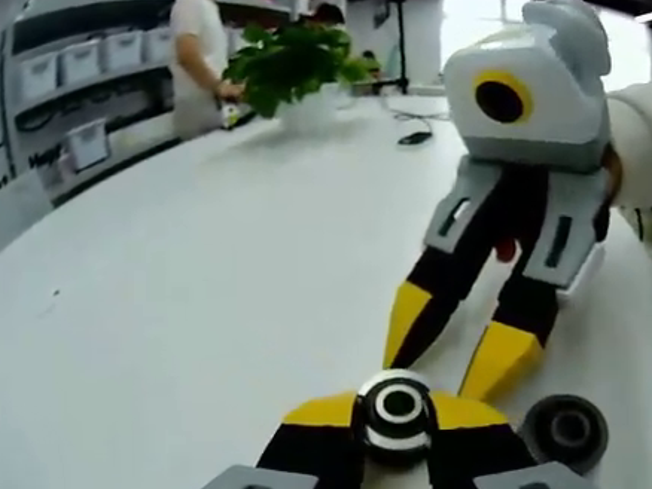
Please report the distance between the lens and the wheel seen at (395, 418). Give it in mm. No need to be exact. 109 millimeters.
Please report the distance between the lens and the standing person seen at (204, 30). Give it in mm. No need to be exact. 1069 millimeters.
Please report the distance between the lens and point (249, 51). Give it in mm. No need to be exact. 615 millimeters.
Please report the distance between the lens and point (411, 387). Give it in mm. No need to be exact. 121 millimeters.
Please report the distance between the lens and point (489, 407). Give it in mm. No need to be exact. 83 millimeters.
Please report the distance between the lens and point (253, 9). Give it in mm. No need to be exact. 2326 millimeters.
